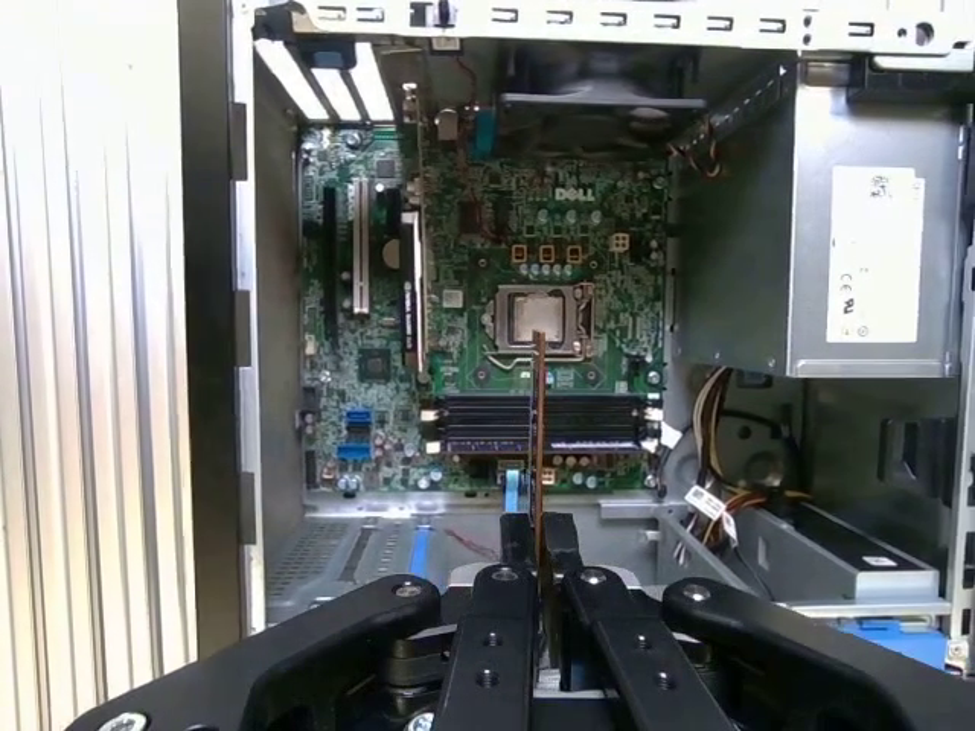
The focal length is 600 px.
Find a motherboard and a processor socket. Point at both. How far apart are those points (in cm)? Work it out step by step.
Motherboard: at (506, 250), depth ≈ 40.3 cm
Processor socket: at (523, 308), depth ≈ 40.1 cm
Offset across the image ≈ 4.0 cm
Depth offset = 40.3 − 40.1 = 0.2 cm
Distance = √(offset across the image² + depth offset²) = √(4.0² + 0.2²) = 4.0 cm
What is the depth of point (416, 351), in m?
0.34
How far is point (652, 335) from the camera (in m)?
0.41
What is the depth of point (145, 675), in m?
0.43
